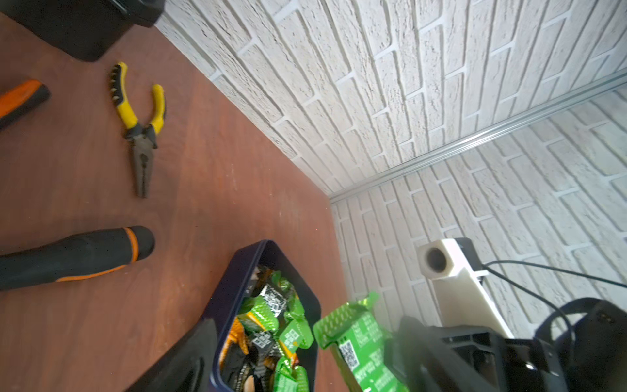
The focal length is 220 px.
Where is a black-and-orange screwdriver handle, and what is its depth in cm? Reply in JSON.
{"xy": [88, 255], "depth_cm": 17.1}
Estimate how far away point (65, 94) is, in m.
0.220
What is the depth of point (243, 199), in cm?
41.2
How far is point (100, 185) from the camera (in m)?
0.221
